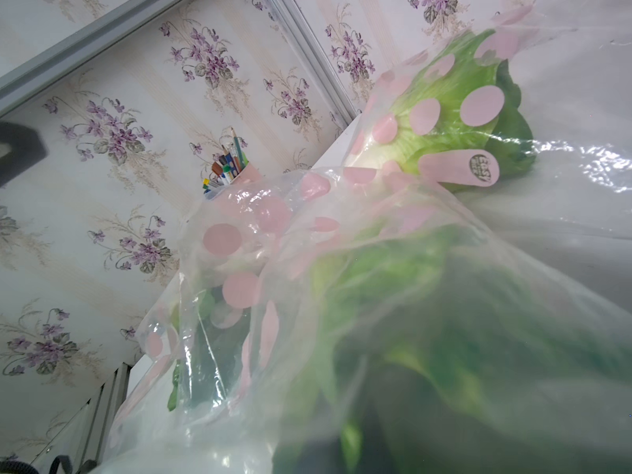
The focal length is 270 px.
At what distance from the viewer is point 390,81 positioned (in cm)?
25.3

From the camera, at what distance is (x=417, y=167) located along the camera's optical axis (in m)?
0.211

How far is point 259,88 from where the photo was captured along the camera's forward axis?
0.626 metres

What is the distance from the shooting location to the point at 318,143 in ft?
2.327

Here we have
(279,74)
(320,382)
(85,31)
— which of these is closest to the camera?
(320,382)

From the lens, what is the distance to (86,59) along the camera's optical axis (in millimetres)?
475

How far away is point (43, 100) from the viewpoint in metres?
0.478

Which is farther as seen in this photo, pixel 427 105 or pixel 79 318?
pixel 79 318

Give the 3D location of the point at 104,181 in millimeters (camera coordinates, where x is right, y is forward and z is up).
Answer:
(-377, 523, 94)

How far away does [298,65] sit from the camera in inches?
25.98

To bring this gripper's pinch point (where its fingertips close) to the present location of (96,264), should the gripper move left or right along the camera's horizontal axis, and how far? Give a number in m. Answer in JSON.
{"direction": "left", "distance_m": 0.405}

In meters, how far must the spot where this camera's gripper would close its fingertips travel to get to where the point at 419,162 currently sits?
0.171

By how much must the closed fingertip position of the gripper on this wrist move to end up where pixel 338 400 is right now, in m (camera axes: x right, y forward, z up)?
(-0.001, 0.014, -0.013)

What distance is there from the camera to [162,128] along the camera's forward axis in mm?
554

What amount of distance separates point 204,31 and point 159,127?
20.6 cm

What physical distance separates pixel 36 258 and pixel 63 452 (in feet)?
0.942

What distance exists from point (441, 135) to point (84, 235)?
1.976 ft

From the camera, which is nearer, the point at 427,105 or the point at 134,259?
the point at 427,105

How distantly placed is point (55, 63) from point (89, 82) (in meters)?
0.048

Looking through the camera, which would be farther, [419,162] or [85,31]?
[85,31]

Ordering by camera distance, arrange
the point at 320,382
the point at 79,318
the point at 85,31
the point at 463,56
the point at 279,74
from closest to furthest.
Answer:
1. the point at 320,382
2. the point at 463,56
3. the point at 85,31
4. the point at 79,318
5. the point at 279,74

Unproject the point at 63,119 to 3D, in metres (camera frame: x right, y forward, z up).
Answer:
(-0.417, 0.490, 0.182)

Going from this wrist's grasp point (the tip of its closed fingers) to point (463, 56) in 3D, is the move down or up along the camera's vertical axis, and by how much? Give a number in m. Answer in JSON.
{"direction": "up", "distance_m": 0.174}

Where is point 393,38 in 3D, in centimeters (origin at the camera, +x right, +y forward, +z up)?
(15.3, 50.2, 36.1)

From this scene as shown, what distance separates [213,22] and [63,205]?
0.429 m

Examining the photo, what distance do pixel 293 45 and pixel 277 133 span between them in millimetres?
201

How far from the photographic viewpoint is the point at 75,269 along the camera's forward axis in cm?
51.6
